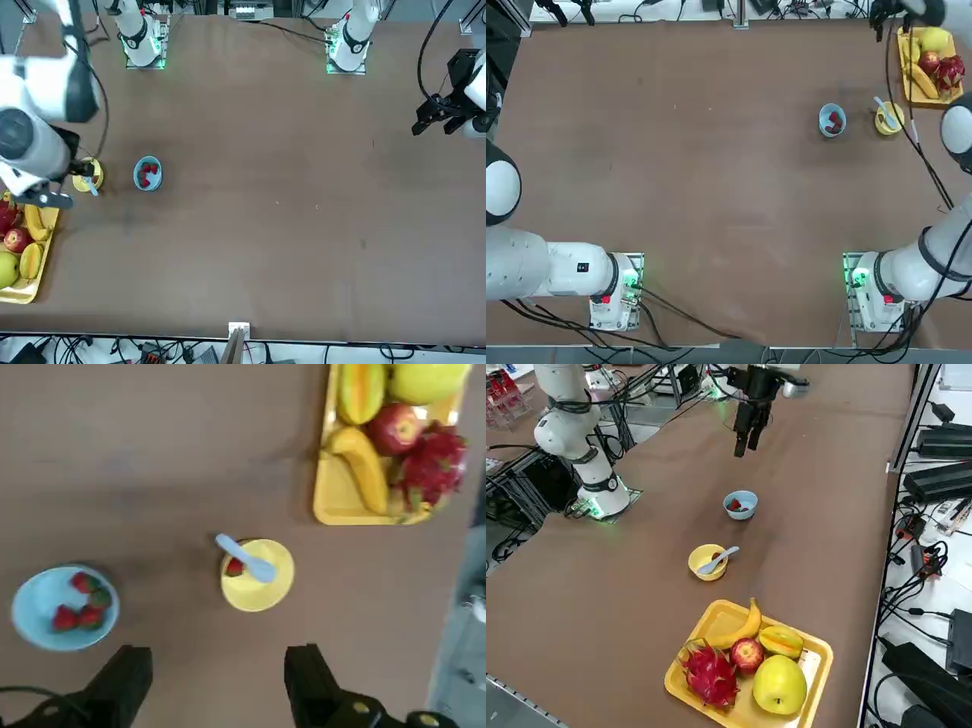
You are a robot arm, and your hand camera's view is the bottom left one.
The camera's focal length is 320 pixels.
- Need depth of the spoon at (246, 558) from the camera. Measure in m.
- About 0.478 meters from the camera.
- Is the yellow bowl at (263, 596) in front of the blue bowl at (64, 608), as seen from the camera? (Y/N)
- N
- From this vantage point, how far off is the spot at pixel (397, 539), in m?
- It's about 0.627 meters away.
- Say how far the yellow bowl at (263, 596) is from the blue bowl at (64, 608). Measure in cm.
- Around 29.5 centimeters, point to point.
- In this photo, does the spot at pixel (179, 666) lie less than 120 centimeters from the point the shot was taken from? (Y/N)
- Y
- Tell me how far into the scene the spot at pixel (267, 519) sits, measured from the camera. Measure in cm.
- 51.3 centimeters from the camera.
